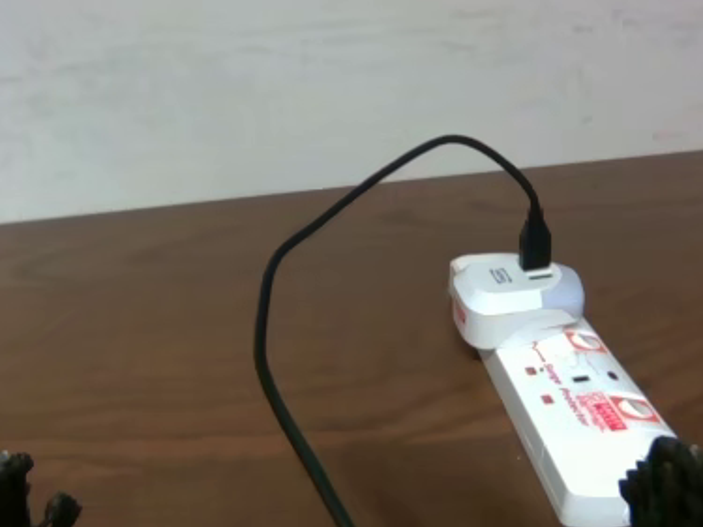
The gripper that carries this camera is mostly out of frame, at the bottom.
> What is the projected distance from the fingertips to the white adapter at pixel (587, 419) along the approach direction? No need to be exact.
Looks like 17 cm.
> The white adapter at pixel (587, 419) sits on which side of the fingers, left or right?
I'd say right.
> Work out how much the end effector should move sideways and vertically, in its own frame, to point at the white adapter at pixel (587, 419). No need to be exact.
You'd move 13 cm to the right and 11 cm down.
